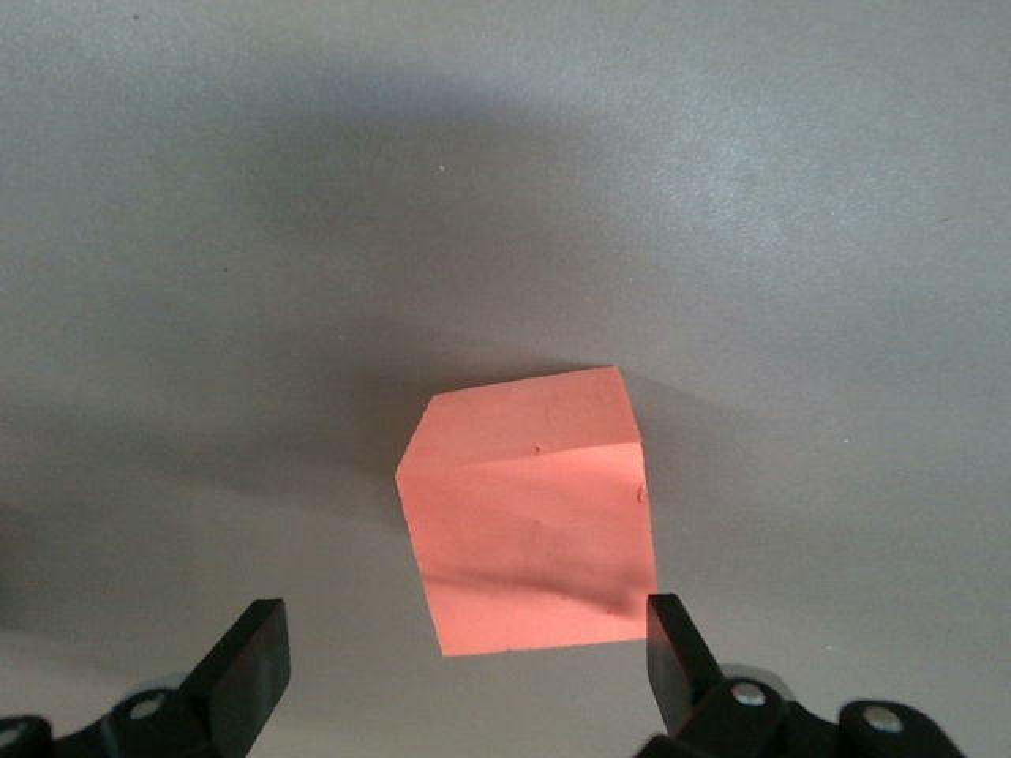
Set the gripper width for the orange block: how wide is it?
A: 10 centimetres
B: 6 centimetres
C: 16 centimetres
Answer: B: 6 centimetres
